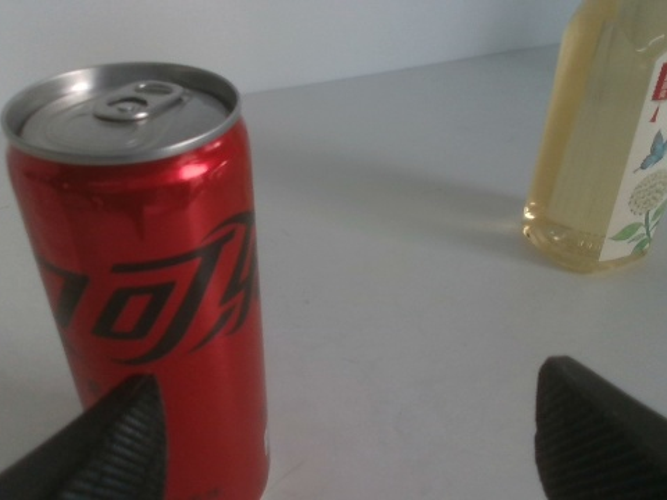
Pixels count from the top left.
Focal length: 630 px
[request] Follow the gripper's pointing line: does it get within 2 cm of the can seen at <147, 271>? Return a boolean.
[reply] False
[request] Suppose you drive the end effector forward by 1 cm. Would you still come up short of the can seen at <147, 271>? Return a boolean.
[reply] True
